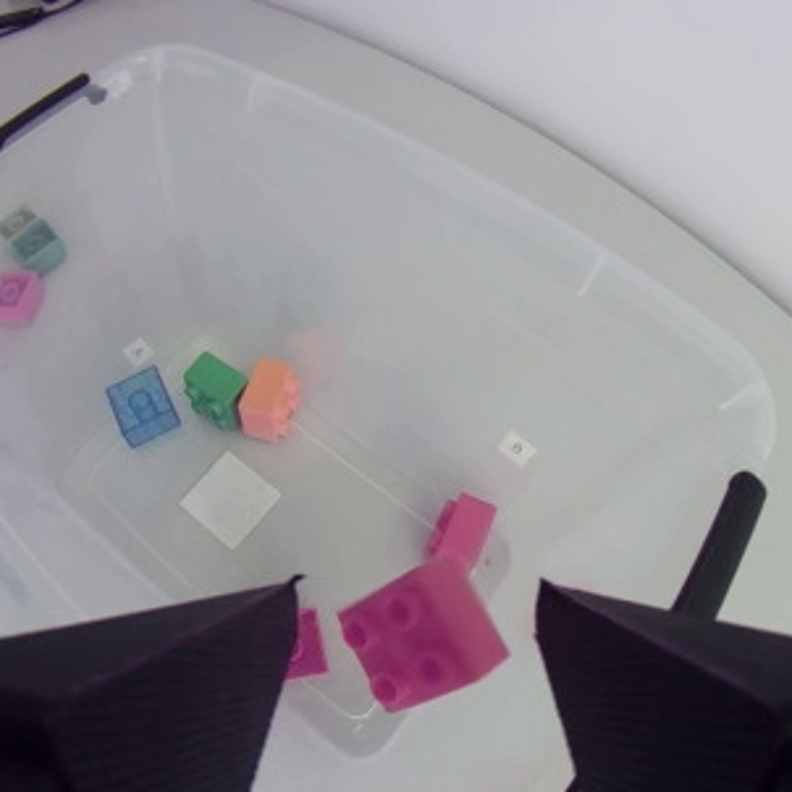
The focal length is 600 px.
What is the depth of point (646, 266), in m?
0.418
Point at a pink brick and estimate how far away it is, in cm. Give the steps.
Location: (423, 638)
Edge pixels: (362, 667), (481, 605)
Apparent size = sqrt((481 - 362)^2 + (667 - 605)^2) = 134 px
True size ≈ 3.7 cm
Distance = focal length * true size / apparent size = 600 * 3.7 / 134 = 16.6 cm
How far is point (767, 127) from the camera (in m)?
0.341
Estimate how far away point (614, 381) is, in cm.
19.1
